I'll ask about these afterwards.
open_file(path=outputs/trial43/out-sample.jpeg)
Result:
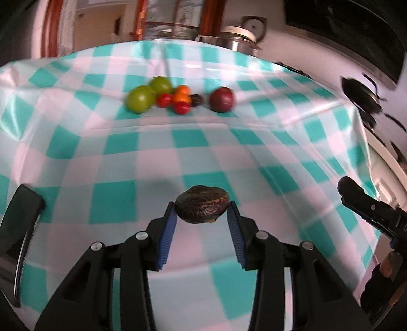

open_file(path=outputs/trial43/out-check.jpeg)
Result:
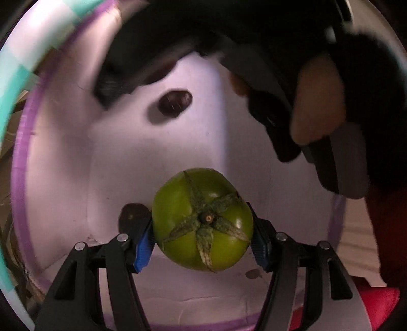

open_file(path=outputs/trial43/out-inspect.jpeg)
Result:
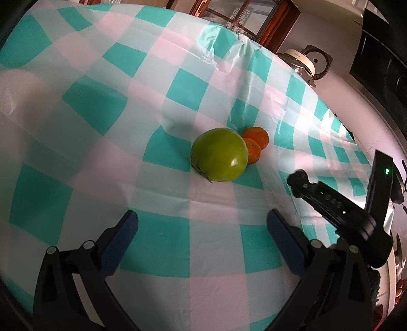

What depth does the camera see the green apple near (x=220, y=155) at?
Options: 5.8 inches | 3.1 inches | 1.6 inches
5.8 inches
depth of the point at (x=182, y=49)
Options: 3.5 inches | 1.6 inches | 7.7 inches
7.7 inches
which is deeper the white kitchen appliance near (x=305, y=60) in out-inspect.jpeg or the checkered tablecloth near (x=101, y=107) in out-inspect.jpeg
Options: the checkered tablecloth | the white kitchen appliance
the white kitchen appliance
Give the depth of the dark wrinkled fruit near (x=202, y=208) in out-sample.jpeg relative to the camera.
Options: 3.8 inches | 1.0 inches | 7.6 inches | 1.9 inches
3.8 inches
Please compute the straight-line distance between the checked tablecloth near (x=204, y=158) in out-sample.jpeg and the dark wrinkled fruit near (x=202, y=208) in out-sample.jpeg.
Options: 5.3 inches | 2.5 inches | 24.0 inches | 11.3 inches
5.3 inches
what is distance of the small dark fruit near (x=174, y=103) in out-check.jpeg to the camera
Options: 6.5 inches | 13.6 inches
6.5 inches
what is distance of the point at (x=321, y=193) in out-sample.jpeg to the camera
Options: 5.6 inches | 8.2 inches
8.2 inches
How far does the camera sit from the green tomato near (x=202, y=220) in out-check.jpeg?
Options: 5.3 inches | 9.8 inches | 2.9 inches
2.9 inches
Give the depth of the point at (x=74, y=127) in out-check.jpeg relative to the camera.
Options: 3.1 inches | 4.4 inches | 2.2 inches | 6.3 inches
4.4 inches
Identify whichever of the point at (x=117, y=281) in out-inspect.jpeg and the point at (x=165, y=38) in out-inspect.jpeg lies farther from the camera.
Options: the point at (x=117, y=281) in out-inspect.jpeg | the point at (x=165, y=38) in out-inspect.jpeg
the point at (x=165, y=38) in out-inspect.jpeg
